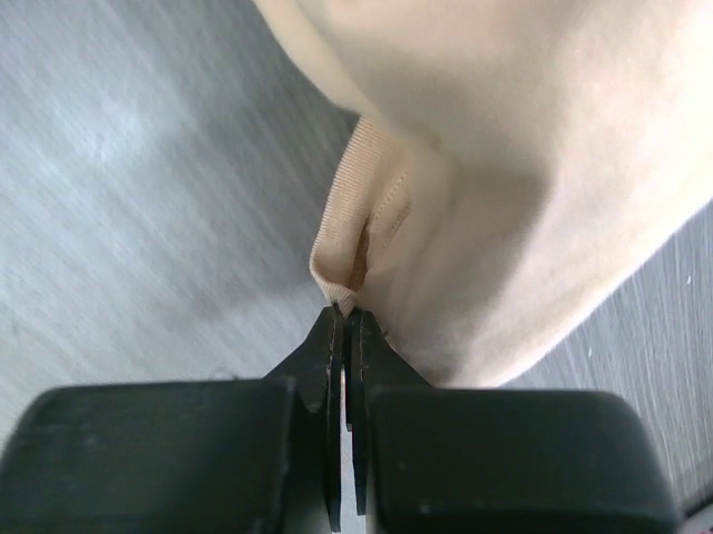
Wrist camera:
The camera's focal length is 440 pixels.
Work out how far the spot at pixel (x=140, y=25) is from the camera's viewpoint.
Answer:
I'd say 11.6 cm.
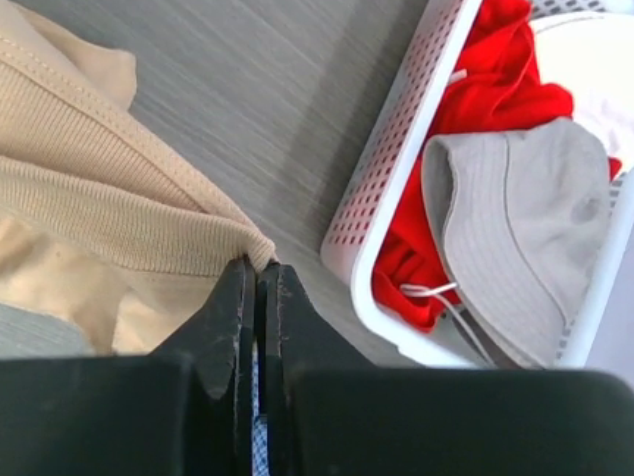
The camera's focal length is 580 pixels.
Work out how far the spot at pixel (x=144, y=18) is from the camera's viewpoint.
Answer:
I'd say 37.0 cm.
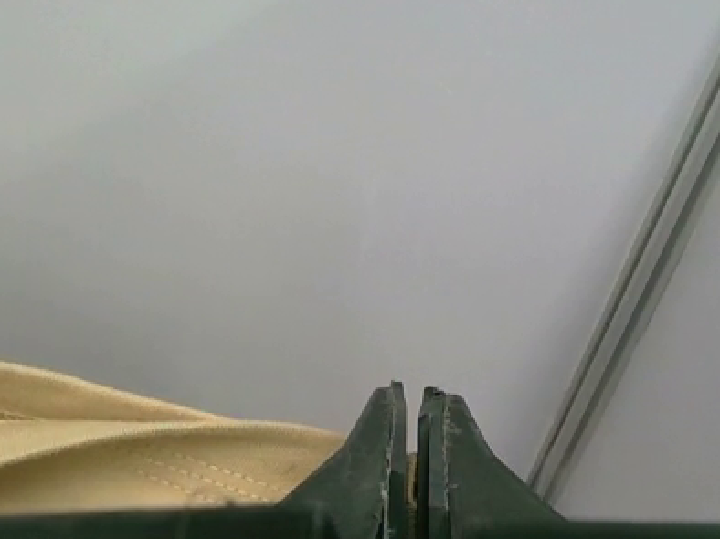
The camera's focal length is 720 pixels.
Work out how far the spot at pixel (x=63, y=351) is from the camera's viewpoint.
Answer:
I'd say 63.3 cm.
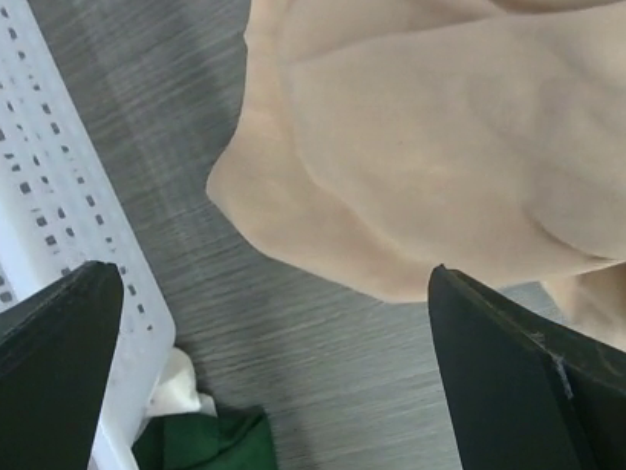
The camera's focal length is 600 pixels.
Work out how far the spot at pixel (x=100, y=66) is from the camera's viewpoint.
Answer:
I'd say 26.9 cm.
